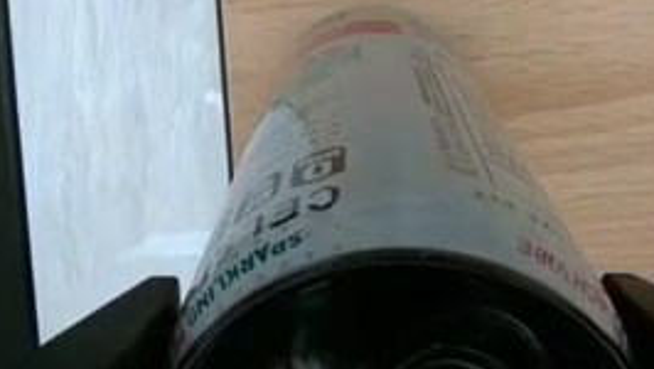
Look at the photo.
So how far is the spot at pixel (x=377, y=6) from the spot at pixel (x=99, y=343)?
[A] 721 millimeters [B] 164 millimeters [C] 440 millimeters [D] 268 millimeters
[B] 164 millimeters
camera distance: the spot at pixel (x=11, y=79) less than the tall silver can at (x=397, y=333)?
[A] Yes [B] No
[B] No
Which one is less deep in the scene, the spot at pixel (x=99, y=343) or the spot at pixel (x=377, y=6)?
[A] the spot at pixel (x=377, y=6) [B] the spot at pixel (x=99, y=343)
[B] the spot at pixel (x=99, y=343)
